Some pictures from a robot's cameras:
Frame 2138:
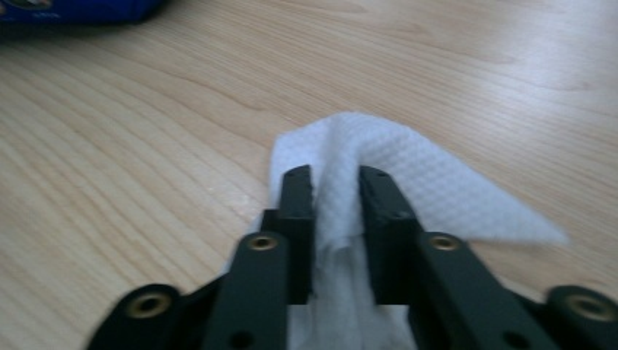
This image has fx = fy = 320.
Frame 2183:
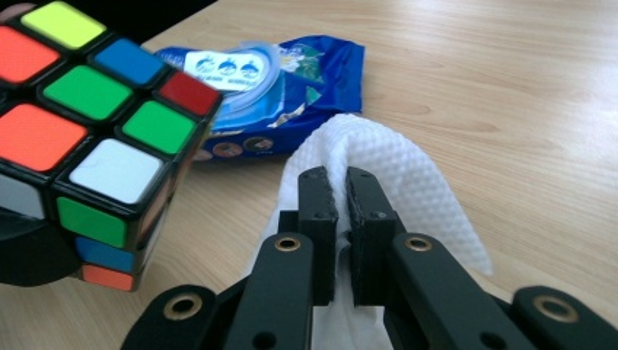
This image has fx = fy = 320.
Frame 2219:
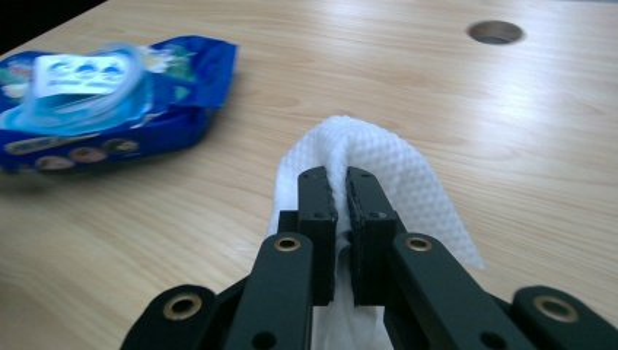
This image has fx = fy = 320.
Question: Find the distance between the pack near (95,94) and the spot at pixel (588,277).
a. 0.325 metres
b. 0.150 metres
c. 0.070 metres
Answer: a. 0.325 metres

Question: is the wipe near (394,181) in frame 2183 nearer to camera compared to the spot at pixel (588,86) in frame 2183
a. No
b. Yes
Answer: b. Yes

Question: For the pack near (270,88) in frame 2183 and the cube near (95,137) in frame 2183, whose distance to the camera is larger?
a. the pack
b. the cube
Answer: a. the pack

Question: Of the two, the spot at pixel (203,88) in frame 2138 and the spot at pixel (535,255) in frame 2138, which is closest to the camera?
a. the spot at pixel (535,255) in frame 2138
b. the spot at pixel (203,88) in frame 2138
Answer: a. the spot at pixel (535,255) in frame 2138

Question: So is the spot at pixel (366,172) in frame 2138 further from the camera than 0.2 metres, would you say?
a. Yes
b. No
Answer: b. No

